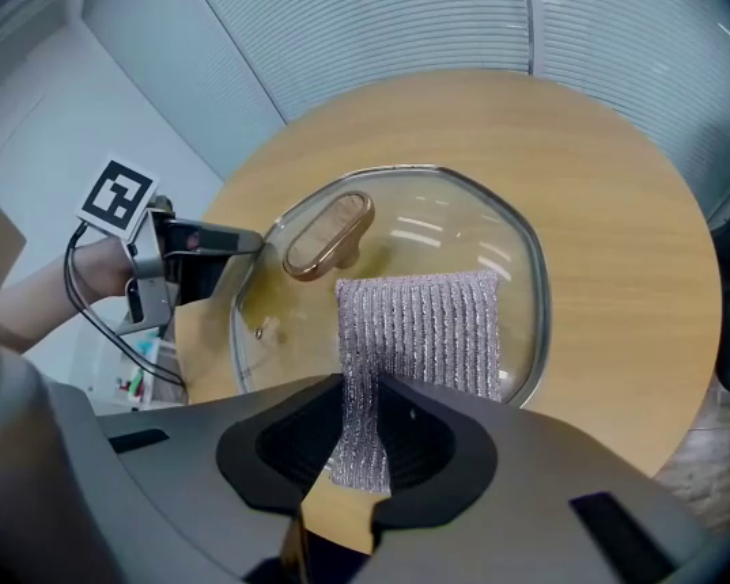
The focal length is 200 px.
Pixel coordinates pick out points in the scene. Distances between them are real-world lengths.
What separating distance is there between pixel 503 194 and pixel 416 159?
123mm

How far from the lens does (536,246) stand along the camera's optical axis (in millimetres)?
142

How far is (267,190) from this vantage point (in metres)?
0.33

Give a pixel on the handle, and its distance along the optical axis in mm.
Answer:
(328, 234), 125 mm

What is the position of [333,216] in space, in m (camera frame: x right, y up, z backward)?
(-0.021, 0.050, -0.129)

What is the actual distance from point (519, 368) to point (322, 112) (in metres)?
0.69

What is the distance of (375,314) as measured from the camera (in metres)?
0.12

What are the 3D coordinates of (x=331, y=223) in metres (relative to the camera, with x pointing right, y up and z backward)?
(-0.022, 0.045, -0.128)

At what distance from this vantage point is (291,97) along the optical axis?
645mm

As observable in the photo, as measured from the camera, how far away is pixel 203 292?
0.22 m

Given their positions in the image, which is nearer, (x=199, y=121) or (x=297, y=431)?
(x=297, y=431)

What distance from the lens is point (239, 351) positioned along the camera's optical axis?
202 millimetres

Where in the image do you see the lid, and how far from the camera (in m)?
[325, 291], 0.199 m

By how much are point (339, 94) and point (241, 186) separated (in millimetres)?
604

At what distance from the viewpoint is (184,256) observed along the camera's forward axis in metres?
0.16

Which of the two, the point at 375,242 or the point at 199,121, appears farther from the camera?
the point at 199,121

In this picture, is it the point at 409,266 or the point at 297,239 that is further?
the point at 409,266

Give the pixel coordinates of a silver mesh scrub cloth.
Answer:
[419,332]

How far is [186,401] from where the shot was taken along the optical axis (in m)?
0.20

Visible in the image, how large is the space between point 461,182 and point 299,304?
21.6 cm
